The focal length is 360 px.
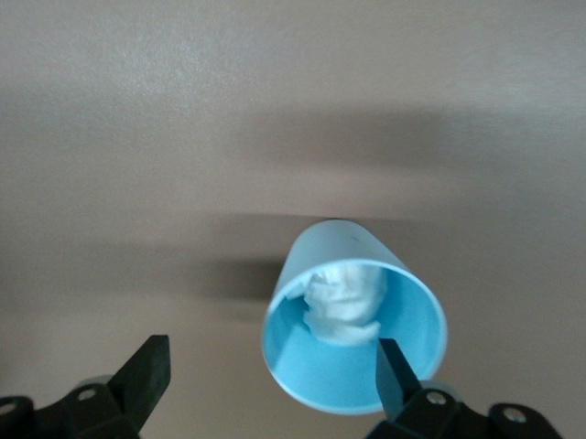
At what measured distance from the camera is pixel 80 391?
10.5cm

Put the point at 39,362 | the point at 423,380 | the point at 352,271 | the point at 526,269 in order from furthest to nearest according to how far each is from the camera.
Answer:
the point at 39,362, the point at 526,269, the point at 352,271, the point at 423,380

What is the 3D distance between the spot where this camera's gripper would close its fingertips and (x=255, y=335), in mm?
87

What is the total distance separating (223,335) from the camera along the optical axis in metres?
0.247

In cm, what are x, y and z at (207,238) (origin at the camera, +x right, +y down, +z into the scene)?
(-5.6, 0.9, 22.4)

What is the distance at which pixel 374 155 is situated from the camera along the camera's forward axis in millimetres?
207

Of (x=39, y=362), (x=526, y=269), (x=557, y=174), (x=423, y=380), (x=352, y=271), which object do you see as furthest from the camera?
(x=39, y=362)

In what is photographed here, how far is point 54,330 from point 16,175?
0.110 m

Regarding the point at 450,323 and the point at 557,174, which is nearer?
the point at 557,174

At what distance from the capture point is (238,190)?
214mm

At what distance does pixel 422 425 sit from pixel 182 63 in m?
0.195

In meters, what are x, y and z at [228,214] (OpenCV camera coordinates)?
(-0.041, -0.006, 0.219)

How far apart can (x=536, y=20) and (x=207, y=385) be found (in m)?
0.307

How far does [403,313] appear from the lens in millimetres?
181

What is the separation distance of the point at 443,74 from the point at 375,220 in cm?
9.0

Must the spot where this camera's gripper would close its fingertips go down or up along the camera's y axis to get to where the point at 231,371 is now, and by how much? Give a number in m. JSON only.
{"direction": "down", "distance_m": 0.046}

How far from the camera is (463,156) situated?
0.681 feet

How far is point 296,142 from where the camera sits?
205mm

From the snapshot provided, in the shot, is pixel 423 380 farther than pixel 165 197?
No

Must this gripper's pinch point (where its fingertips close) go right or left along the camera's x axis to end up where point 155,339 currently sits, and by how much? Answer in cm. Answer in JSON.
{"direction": "left", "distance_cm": 4.6}

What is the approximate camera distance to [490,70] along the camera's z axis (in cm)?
19.2

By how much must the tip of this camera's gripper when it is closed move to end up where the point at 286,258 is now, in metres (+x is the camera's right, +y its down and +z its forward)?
(0.004, -0.040, 0.064)

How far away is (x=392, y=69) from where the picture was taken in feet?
0.631

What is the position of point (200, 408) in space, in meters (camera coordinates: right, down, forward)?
(-0.073, 0.141, 0.269)

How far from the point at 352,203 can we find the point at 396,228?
1.28 inches

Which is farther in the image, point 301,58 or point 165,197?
point 165,197

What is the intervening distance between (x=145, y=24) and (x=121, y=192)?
0.311 ft
